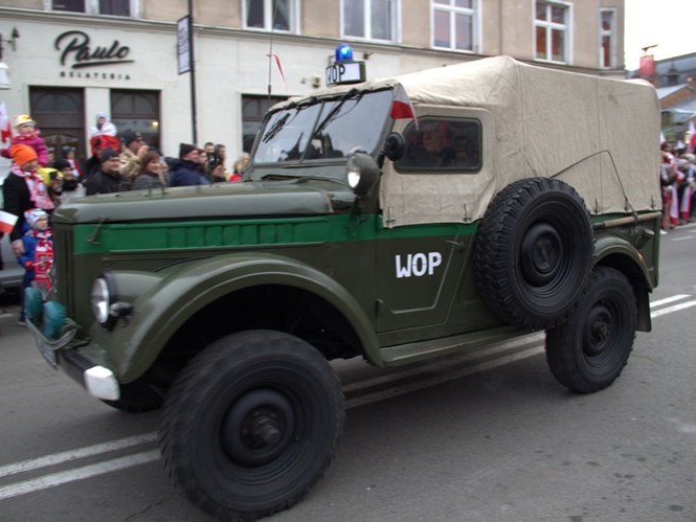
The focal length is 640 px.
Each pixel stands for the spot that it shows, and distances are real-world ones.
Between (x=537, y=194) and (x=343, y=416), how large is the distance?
5.84ft

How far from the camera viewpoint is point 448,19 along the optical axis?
17.1 meters

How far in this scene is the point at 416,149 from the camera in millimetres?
3740

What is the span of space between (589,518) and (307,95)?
3125mm

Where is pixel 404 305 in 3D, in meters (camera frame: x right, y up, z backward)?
(0.33, -0.27, -3.76)

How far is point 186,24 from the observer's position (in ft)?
36.5

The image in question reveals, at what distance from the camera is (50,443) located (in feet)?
13.1

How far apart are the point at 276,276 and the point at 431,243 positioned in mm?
1132

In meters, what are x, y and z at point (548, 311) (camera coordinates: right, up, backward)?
(1.26, -0.31, -3.97)

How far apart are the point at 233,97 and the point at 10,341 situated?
8757 mm

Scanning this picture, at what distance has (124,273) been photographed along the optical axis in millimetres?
3127

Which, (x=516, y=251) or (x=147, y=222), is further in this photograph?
(x=516, y=251)

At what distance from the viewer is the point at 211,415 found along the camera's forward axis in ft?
9.49

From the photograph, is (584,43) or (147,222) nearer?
(147,222)

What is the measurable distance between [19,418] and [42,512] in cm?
144

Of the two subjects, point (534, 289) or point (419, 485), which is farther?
point (534, 289)

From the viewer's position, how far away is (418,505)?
3140 millimetres

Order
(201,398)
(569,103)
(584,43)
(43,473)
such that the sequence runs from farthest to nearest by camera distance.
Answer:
(584,43) → (569,103) → (43,473) → (201,398)

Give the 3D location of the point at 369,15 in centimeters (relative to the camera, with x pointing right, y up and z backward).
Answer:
(54, 603, -1565)

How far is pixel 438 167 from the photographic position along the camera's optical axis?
12.6 ft

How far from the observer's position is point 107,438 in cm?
402

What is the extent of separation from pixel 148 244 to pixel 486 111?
2169 mm

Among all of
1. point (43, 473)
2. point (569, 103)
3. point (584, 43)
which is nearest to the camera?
point (43, 473)
